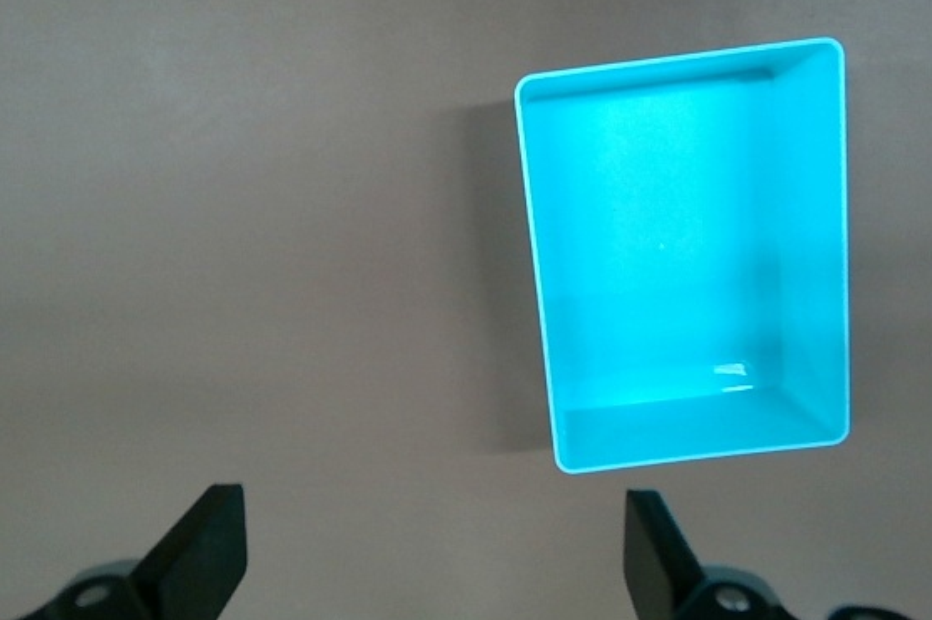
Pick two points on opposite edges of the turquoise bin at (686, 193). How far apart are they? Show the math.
Actual size ≈ 25.7 cm
Edges: (536, 273), (847, 239)
Size in pixels = √((847 − 536)² + (273 − 239)²) = 313 px
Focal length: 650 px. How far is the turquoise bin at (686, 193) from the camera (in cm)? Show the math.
Depth = focal length × actual size ÷ size in pixels = 650 × 25.7 ÷ 313 = 53.4 cm
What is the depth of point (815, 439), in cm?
52.4
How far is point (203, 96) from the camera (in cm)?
58.2
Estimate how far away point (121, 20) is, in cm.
57.1
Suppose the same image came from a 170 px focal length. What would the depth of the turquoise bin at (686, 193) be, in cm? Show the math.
Depth = focal length × actual size ÷ size in pixels = 170 × 25.7 ÷ 313 = 14.0 cm
